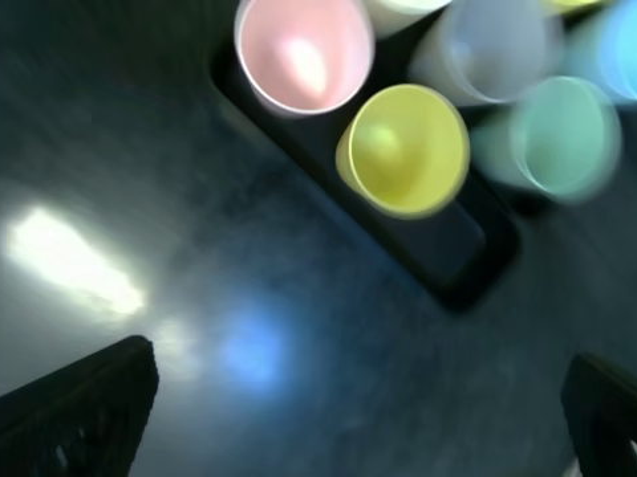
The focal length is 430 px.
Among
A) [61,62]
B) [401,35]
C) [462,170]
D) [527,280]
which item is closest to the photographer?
[462,170]

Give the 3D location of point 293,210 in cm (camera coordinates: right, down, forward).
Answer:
(-1.9, -2.2, 33.6)

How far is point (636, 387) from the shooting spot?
75 mm

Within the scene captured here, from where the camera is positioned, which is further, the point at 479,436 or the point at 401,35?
the point at 479,436

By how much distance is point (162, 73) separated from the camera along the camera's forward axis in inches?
12.16

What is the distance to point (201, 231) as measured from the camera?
32.3 cm

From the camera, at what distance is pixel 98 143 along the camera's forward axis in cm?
30.4

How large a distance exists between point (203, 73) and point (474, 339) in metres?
0.313

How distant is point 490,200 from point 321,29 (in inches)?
7.49

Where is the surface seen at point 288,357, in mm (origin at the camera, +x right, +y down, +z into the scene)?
(-23, 95, 345)

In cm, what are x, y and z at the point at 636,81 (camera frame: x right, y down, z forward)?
(22.4, -11.1, 29.1)

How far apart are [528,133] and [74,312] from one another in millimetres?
358

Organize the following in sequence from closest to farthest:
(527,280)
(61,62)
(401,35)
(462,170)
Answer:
(462,170), (61,62), (401,35), (527,280)

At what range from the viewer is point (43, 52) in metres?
0.293

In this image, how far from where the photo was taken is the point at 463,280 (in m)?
0.370

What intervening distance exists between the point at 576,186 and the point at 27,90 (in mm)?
375

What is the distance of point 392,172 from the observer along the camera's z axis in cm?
32.5

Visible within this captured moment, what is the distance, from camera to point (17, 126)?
0.293m

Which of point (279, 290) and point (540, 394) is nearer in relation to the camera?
point (279, 290)

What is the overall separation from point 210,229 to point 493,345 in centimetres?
26.6

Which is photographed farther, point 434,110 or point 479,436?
point 479,436

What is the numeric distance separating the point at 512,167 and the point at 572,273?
180 millimetres

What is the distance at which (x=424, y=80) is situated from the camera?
306 mm
